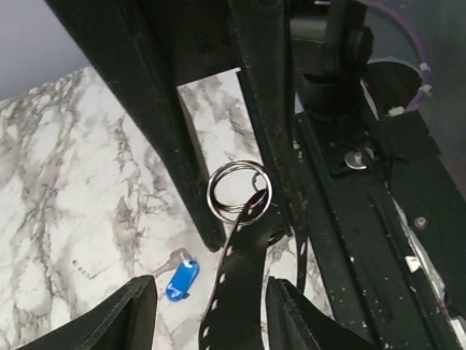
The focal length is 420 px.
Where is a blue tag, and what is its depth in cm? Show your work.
Pixel: (181, 281)
Edges: (172, 301), (192, 259)
Size in pixels = √((192 - 172)² + (301 - 259)²) = 47 px
True size ≈ 4.9 cm
Depth = focal length × true size / size in pixels = 420 × 4.9 / 47 = 43.8 cm
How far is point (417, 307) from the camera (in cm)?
37.6
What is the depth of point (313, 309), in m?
0.114
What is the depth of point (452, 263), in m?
0.382
